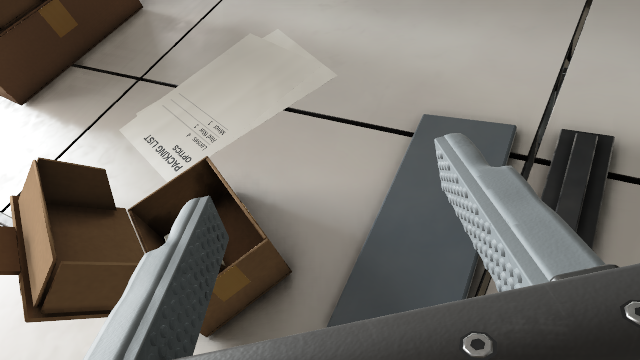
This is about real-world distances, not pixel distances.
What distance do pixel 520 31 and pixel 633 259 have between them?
14.01 inches

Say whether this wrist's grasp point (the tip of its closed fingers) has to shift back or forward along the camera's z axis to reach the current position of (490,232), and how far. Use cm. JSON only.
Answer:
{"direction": "back", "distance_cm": 5.4}

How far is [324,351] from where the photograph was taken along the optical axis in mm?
62

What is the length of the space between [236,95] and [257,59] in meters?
0.092

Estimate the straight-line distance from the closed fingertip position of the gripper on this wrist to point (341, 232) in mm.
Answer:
320

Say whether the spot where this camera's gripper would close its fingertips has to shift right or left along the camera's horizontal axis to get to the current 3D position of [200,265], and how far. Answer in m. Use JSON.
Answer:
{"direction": "left", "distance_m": 0.039}

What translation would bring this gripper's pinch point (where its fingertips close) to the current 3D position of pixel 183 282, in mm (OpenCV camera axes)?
(-40, 25, -36)

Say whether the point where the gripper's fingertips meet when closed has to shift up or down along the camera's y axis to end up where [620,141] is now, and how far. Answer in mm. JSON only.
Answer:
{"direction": "up", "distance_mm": 44}

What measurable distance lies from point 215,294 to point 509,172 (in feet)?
1.134

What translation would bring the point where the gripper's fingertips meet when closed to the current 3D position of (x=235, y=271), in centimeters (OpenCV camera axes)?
(-8.2, 8.3, 24.7)

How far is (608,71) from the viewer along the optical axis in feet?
1.648

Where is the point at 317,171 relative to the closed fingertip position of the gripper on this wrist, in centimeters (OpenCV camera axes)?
(-0.5, -1.5, 38.1)

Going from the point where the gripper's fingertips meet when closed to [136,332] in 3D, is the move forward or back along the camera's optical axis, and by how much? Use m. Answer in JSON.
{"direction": "back", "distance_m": 0.055}

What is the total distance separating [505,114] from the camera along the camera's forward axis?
506 millimetres

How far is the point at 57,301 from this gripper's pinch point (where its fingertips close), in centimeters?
26.9

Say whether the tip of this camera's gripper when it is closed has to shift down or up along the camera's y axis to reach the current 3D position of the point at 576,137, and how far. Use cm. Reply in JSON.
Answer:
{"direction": "up", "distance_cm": 4.8}

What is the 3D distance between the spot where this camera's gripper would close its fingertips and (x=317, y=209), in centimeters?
34.5

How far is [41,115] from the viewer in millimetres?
829

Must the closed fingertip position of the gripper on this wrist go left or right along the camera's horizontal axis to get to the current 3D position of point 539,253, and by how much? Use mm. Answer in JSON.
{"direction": "right", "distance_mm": 41}

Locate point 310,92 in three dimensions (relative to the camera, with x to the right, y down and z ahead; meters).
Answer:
(-0.014, -0.132, 0.636)
